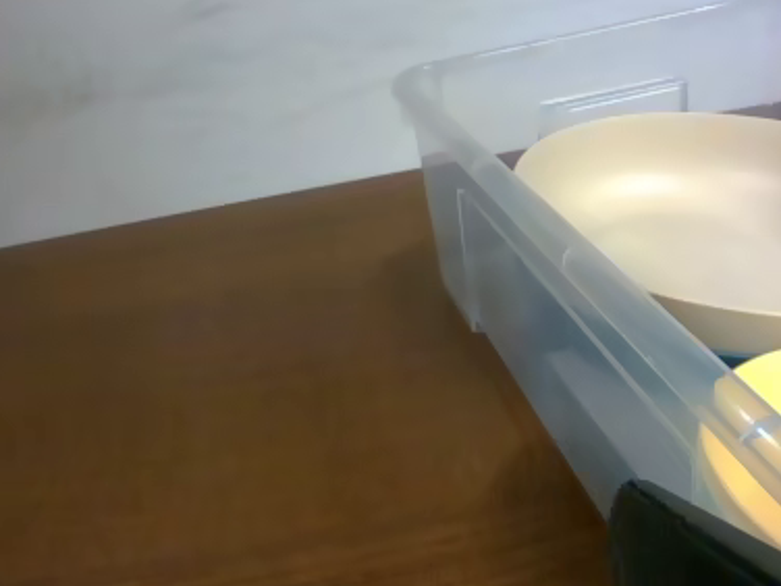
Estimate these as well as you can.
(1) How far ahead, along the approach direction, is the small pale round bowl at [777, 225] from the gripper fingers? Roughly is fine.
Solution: 282 millimetres.
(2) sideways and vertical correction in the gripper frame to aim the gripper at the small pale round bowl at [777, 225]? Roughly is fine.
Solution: Right: 273 millimetres and down: 64 millimetres.
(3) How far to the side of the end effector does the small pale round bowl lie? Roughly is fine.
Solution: Right: 273 millimetres.
